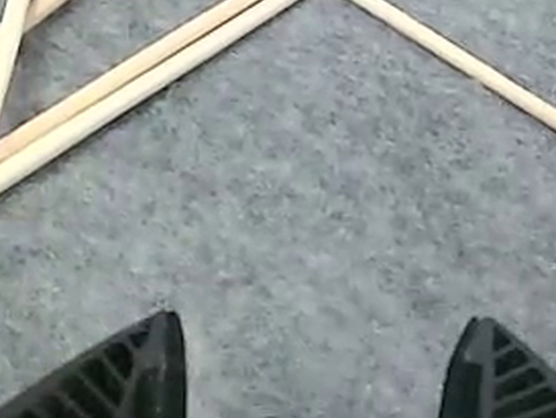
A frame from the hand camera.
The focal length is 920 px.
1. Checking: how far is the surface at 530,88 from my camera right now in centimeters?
30.9 cm
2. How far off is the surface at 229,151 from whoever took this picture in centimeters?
25.5 cm
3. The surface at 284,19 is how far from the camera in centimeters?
29.0 cm
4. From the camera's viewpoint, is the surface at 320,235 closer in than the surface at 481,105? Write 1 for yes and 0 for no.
1
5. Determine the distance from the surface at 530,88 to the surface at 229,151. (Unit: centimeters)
11.3 cm
